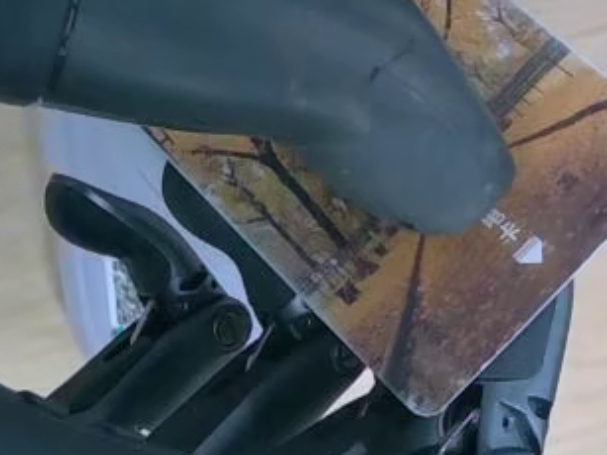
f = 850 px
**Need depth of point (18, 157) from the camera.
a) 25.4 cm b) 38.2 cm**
a) 25.4 cm

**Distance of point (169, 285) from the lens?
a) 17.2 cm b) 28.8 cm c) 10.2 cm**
a) 17.2 cm

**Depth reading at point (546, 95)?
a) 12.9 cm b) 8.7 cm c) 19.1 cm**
a) 12.9 cm

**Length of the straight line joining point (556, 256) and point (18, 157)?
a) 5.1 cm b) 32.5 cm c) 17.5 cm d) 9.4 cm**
c) 17.5 cm

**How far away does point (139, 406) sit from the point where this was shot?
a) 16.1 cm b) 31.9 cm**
a) 16.1 cm

